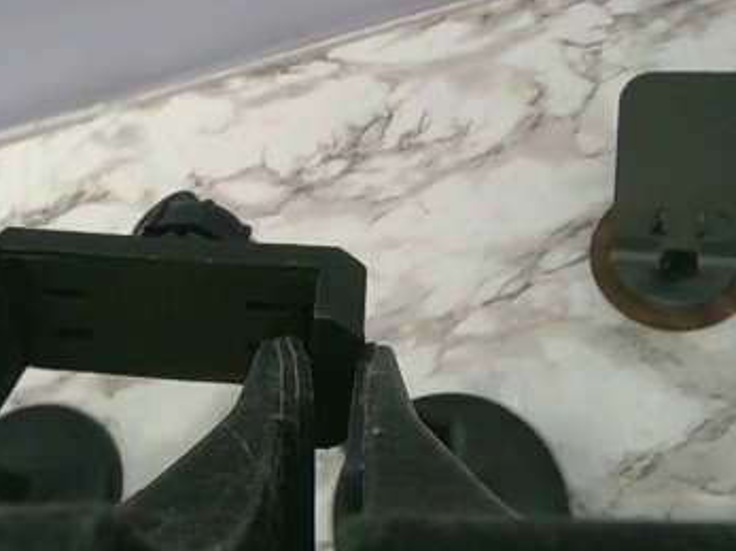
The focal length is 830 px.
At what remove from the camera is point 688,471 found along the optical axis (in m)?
0.430

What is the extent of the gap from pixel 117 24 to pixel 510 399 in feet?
1.234

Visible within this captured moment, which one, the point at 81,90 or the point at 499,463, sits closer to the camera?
the point at 499,463

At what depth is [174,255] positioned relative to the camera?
0.145 meters

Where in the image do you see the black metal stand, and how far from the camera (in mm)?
(143, 312), 148 mm

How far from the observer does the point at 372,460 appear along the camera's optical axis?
3.62 inches

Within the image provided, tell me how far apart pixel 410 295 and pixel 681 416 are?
0.169 metres

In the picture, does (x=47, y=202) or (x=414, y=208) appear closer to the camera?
(x=414, y=208)

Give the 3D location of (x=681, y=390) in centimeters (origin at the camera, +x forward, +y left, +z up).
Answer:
(44.9, -17.0, -6.2)

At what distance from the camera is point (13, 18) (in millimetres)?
563

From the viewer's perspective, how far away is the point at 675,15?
56.4cm

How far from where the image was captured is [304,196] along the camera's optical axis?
56.0 cm

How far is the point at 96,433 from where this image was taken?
1.630 feet

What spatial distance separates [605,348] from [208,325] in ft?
1.181

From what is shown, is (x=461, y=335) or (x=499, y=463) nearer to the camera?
(x=499, y=463)

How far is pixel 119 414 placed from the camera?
0.513m

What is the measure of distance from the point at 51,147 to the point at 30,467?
25.7cm

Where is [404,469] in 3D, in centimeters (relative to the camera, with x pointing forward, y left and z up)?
(8.9, -0.4, -2.1)
